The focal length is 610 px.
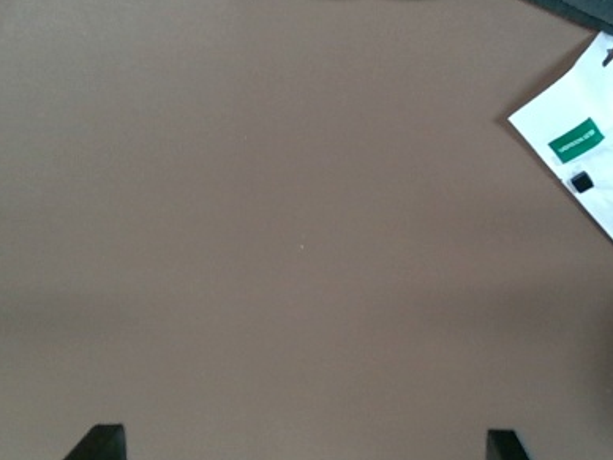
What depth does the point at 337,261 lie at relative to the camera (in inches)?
21.35

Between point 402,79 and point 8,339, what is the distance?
1.386ft

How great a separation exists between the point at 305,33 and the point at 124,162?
0.187 metres

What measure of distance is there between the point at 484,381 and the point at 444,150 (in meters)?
0.222

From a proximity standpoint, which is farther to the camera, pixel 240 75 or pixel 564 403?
pixel 564 403

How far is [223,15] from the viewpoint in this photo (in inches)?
19.47

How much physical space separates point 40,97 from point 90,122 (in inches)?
1.78

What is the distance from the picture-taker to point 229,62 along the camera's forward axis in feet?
1.652

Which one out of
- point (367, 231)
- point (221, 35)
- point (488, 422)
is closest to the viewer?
point (221, 35)

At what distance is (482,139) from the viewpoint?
19.97 inches

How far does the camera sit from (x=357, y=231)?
0.534 m

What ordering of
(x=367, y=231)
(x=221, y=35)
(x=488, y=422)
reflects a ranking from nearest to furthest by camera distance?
(x=221, y=35), (x=367, y=231), (x=488, y=422)

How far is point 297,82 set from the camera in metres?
0.505

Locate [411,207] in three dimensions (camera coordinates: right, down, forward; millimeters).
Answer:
(91, -19, 526)

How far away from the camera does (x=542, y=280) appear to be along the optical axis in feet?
1.759

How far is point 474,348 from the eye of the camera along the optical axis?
55.6 centimetres

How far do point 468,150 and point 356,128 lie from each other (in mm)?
97

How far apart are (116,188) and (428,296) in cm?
28.9

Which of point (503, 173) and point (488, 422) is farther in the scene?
point (488, 422)

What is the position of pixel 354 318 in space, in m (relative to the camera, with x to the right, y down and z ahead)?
(0.044, 0.080, 0.555)

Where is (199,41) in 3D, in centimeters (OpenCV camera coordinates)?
(-8.6, -15.3, 50.1)

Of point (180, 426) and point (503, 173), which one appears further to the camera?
point (180, 426)

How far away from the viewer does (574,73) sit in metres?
0.480
